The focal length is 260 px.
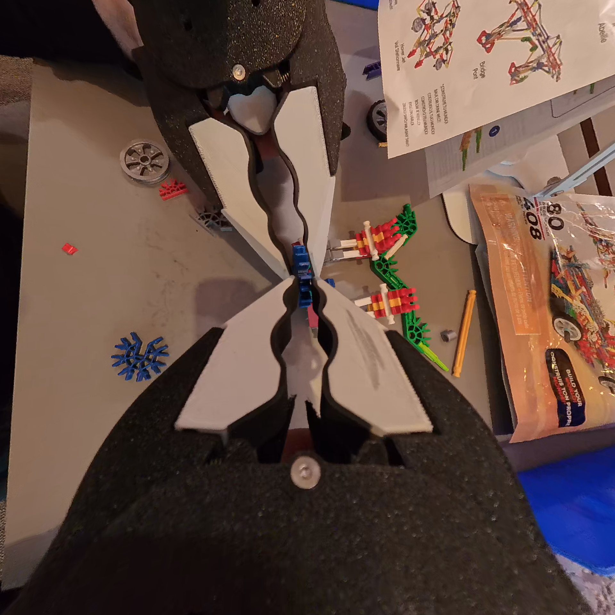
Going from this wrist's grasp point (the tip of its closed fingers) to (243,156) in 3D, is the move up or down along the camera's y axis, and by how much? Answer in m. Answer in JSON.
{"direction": "up", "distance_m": 0.065}

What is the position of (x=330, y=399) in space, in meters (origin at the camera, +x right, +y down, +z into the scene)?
(0.006, 0.025, 0.071)

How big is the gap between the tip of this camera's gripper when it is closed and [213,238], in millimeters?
119

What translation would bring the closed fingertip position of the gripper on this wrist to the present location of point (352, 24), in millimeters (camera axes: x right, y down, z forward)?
(50, -299, 134)

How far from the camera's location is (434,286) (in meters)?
0.25

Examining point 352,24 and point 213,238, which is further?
point 352,24

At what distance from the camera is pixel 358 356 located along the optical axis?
0.09 meters

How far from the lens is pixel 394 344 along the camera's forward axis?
0.294 ft

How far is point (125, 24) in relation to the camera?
0.546ft

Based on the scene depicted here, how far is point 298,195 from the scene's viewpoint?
14.7cm

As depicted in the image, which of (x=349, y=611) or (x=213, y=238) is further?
(x=213, y=238)

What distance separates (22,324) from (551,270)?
18.54 inches

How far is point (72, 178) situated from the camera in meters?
0.21

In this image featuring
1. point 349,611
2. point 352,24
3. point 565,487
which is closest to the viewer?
point 349,611

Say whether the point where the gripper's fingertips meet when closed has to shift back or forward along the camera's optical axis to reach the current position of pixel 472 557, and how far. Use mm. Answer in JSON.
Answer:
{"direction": "back", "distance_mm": 111}

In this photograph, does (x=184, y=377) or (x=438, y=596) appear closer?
(x=438, y=596)

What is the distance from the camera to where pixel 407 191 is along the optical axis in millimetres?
265

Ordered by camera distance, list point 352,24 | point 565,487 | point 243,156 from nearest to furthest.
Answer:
point 243,156
point 565,487
point 352,24

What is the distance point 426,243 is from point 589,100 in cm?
13.1

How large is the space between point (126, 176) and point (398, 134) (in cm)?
22.1

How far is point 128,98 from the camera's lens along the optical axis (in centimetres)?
23.1

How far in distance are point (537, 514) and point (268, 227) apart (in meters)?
0.26

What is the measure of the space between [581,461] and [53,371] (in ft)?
1.47

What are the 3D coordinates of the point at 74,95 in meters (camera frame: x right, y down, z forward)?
(-0.202, -0.184, 0.224)

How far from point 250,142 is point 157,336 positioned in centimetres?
15.8

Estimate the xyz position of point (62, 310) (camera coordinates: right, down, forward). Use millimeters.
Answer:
(-187, 3, 197)

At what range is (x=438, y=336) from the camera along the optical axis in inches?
9.64
